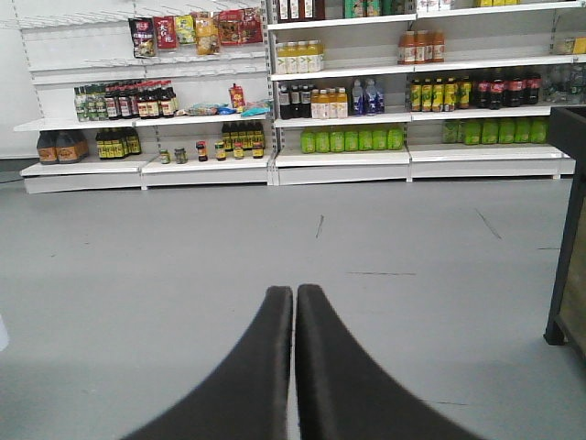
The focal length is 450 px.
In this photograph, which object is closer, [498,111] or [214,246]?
[214,246]

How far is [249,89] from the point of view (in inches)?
129.93

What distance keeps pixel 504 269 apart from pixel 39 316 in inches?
74.84

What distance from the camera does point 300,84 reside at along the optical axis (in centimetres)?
308.6

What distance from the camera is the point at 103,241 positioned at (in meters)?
2.454

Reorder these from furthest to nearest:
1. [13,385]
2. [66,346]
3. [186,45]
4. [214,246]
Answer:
[186,45]
[214,246]
[66,346]
[13,385]

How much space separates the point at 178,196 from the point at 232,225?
684 millimetres

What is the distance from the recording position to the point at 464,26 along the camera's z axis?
293.6cm

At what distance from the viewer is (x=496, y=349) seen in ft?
4.779

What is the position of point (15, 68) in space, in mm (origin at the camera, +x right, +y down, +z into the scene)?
(-2049, -1033, 3408)

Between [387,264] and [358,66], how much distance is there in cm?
164.6

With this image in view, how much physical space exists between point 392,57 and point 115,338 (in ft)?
8.052

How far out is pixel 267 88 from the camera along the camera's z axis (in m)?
3.279

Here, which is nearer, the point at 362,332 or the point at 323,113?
the point at 362,332

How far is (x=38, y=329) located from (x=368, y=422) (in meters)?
1.986

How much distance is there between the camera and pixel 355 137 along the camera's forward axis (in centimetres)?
311.0

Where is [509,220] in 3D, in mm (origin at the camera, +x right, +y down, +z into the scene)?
(1125, 71, 2333)

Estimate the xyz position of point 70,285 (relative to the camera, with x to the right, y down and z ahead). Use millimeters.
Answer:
(-976, 352, 2037)

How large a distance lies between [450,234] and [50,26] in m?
3.027

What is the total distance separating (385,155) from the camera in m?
3.042

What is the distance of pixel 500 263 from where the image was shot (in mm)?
1949

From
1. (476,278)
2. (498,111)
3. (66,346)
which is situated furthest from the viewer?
(498,111)

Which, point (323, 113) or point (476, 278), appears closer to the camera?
point (476, 278)
